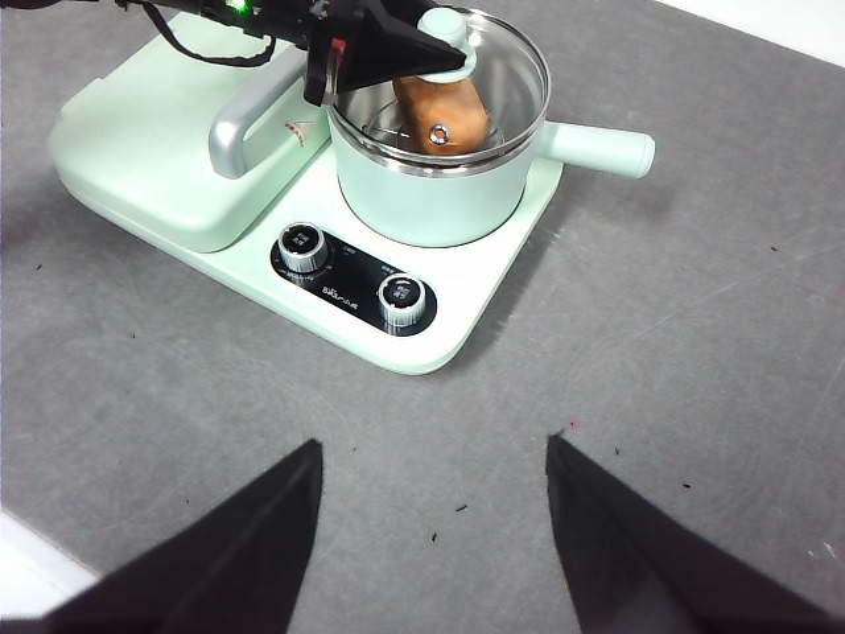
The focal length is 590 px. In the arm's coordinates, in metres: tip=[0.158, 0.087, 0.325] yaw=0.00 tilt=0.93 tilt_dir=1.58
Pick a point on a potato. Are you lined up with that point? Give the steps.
Potato: at (439, 114)
Spot straight below the gripper: (435, 618)
Gap right in the image ≈ 0.000 m
Gap up in the image ≈ 0.298 m
Image right, in the arm's axes = (cos(yaw), sin(yaw)) = (cos(0.00), sin(0.00)) = (1.000, 0.000)
Image up, in the arm's axes = (-sin(yaw), cos(yaw)) = (0.000, 1.000)
Move = gap right × image right + gap up × image up = 0.000 × (1.000, 0.000) + 0.298 × (0.000, 1.000) = (0.000, 0.298) m
Target = tip + move = (0.158, 0.087) + (0.000, 0.298) = (0.158, 0.385) m
Distance to move = √(0.000² + 0.298²) = 0.298 m
Lined up (within 0.02 m)? 0.298 ≥ 0.02, so no
